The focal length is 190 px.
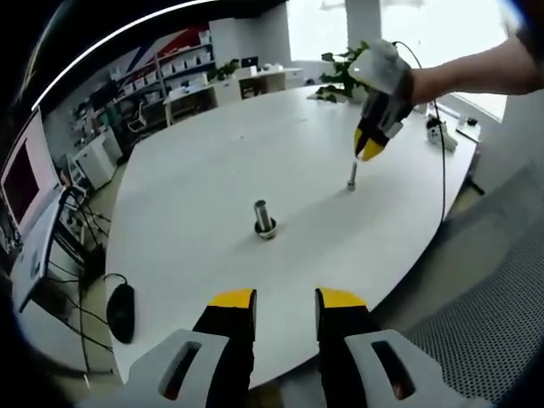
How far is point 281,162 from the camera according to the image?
1.501 ft

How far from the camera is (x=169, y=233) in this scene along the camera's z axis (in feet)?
1.11

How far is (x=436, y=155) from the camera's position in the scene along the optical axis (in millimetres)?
426

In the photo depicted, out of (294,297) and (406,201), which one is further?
(406,201)

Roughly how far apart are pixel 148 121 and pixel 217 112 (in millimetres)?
4193

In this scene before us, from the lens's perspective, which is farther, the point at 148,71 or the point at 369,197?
the point at 148,71

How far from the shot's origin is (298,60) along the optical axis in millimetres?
3143

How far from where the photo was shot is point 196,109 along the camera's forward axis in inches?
143.94

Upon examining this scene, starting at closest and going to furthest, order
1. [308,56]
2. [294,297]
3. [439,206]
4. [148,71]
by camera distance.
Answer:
[294,297] < [439,206] < [308,56] < [148,71]

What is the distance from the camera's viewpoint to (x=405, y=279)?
21.1 centimetres

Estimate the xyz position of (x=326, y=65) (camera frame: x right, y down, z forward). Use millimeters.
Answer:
(962, -2571, 2677)

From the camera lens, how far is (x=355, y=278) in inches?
9.12

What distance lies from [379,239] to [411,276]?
84mm

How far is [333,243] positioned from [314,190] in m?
0.13

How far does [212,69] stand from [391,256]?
218.03 inches

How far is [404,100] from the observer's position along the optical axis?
186 millimetres

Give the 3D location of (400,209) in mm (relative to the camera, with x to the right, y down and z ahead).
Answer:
(247, 10, 302)

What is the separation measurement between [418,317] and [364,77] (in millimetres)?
333

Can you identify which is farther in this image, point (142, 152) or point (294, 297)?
point (142, 152)

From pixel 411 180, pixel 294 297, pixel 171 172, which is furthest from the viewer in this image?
pixel 171 172

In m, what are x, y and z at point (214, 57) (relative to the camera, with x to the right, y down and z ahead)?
(-1.595, -3.875, 3.704)

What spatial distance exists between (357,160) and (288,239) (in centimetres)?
28.3

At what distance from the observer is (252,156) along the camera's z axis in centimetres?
49.6
